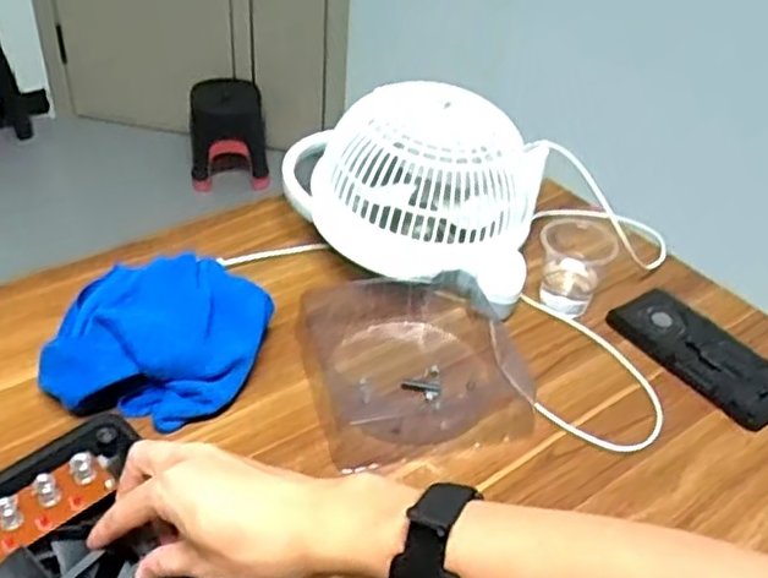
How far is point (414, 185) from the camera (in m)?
0.729
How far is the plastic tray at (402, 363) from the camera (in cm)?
69.6
